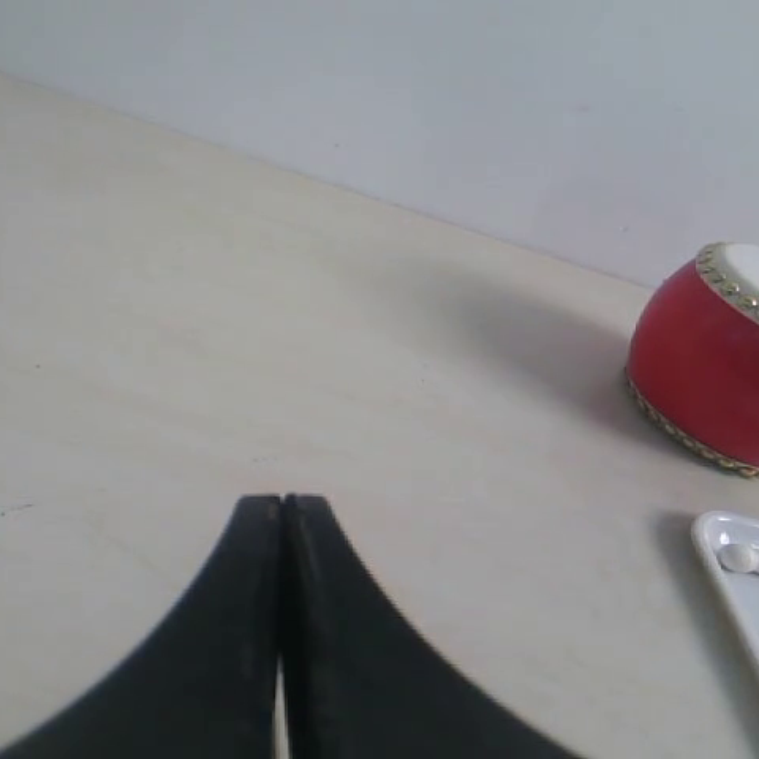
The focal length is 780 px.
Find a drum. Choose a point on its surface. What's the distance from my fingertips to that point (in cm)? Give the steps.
Where the fingertips would meet: pixel (293, 552), depth ≈ 12.0 cm
Drum: pixel (707, 370), depth ≈ 46.3 cm
Forward = object depth - fingertip depth = 46.3 - 12.0 = 34.3 cm
Right of the fingertips ≈ 24.9 cm
Down from the fingertips ≈ -1.7 cm
Total distance = sqrt(forward^2 + right^2 + down^2) = sqrt(34.3^2 + 24.9^2 + (-1.7)^2) = 42.4 cm
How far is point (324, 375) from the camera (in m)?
0.448
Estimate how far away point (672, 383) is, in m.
0.483
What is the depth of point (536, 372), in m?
0.517
